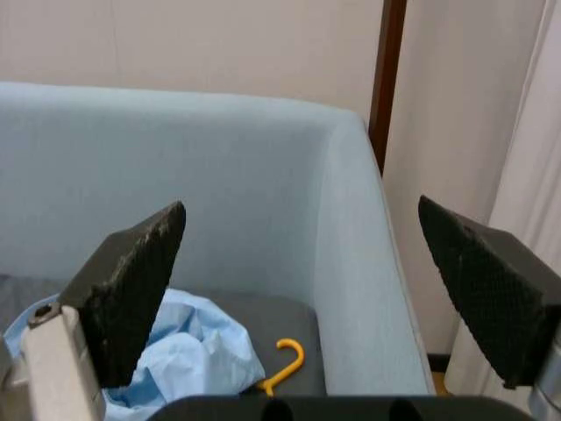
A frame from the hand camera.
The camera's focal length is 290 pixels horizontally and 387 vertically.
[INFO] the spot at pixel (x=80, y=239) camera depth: 29.5 inches
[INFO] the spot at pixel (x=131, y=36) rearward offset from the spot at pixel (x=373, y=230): 12.2 inches
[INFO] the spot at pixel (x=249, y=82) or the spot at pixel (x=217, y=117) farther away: The spot at pixel (x=249, y=82)
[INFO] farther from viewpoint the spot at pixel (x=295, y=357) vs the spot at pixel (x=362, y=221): The spot at pixel (x=295, y=357)
